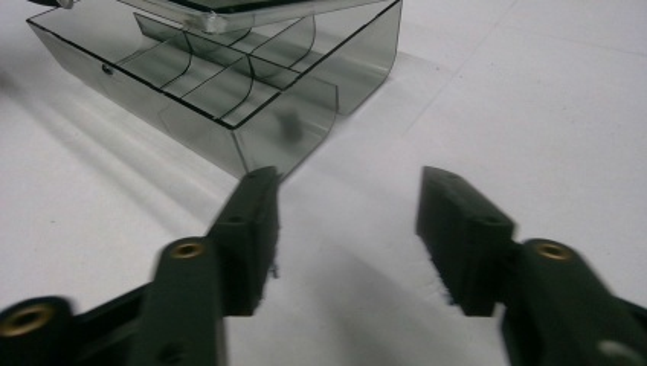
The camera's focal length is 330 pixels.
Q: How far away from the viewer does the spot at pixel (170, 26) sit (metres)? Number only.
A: 0.217
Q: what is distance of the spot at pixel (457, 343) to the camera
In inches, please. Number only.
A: 4.3
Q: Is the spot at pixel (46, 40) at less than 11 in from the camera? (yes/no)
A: yes
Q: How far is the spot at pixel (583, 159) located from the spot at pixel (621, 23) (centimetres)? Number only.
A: 14.4
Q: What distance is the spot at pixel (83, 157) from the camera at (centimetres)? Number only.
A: 17.9
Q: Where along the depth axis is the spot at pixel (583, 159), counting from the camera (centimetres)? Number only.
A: 15.2
